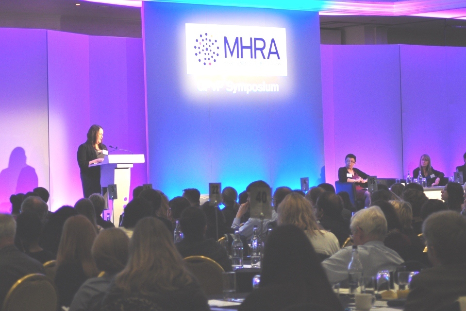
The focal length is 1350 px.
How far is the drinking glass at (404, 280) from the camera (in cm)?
717.0
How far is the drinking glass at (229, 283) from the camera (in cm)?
743.0
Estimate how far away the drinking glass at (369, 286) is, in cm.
775.0
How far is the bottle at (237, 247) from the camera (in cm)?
990.0
